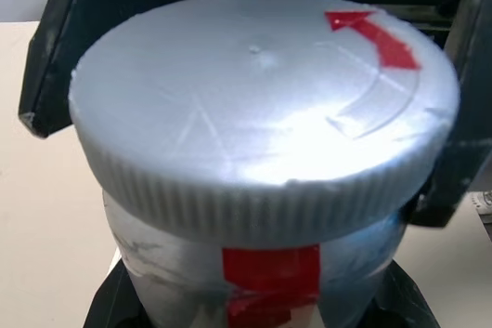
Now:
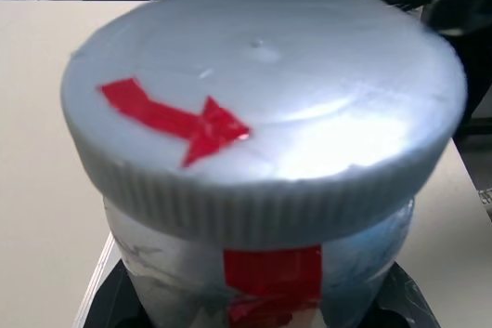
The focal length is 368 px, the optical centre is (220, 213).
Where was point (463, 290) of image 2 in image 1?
[460, 301]
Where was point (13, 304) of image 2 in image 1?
[22, 324]
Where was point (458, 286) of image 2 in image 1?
[455, 297]
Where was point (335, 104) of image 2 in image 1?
moved
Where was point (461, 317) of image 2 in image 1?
out of view
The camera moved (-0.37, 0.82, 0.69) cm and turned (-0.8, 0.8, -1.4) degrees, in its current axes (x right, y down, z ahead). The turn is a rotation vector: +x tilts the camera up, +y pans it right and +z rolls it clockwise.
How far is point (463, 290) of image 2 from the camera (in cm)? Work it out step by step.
In image 1: (460, 301)
Lens distortion: small
Corrected for the turn = (460, 301) rotated by (0.8, -0.8, 1.4) degrees = (450, 301)
Parallax in x = 450 - 463 = -13 px
Pixels from centre = 450 - 220 = 230 px
Depth = (focal length · move right - pixels from centre · move ahead) / parallax = (368 · (-0.37) - 230 · 0.69) / (-13) = (-136.16 - 158.7) / (-13) = -294.86 / (-13) = 22.7 cm
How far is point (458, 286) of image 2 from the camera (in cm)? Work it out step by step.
In image 1: (455, 297)
Lens distortion: small
Corrected for the turn = (455, 297) rotated by (0.8, -0.8, 1.4) degrees = (445, 296)
Parallax in x = 445 - 458 = -13 px
Pixels from centre = 445 - 220 = 225 px
Depth = (focal length · move right - pixels from centre · move ahead) / parallax = (368 · (-0.37) - 225 · 0.69) / (-13) = (-136.16 - 155.25) / (-13) = -291.41 / (-13) = 22.4 cm
